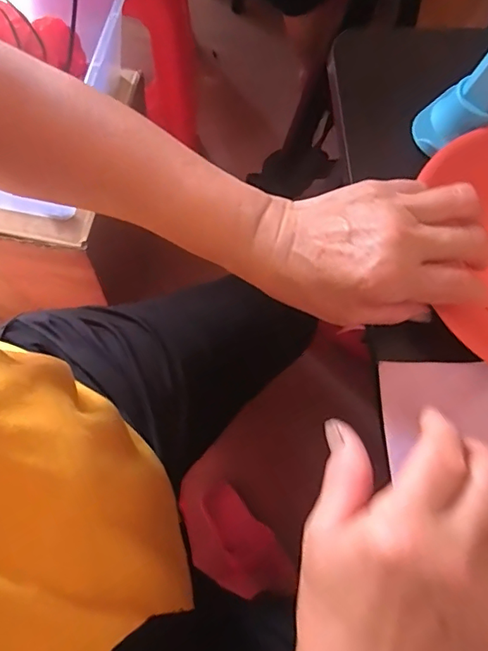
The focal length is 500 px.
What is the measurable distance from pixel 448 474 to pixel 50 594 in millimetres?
183

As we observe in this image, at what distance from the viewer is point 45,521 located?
7.70 inches

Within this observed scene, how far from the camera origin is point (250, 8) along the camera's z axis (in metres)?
1.352

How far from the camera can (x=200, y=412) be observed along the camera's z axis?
1.792 feet

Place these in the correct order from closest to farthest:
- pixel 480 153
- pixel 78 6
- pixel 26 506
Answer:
pixel 26 506, pixel 480 153, pixel 78 6

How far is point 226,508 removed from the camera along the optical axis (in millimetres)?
996

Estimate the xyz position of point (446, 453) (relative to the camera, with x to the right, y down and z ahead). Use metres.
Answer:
(0.096, 0.060, 0.260)

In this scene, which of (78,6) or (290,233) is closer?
(290,233)

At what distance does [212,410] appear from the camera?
0.560m

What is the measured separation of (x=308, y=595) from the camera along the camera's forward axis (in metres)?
0.258

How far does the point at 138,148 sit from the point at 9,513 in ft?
0.663

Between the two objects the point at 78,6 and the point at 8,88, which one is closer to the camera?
the point at 8,88

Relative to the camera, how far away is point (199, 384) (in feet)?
1.778

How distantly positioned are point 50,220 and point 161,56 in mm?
512

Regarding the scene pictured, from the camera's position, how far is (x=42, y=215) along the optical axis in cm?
59.7

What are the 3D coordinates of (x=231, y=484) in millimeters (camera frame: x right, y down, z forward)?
(-31, 304, 1016)

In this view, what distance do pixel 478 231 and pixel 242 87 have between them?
123.0cm

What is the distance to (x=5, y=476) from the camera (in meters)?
0.186

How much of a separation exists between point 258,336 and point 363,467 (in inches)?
12.61

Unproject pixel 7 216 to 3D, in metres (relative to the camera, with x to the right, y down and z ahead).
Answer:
(-0.301, -0.139, 0.594)

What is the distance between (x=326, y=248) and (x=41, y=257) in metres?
0.462

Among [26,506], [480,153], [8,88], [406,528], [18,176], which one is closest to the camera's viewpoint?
[26,506]

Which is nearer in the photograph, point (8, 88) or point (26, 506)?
point (26, 506)
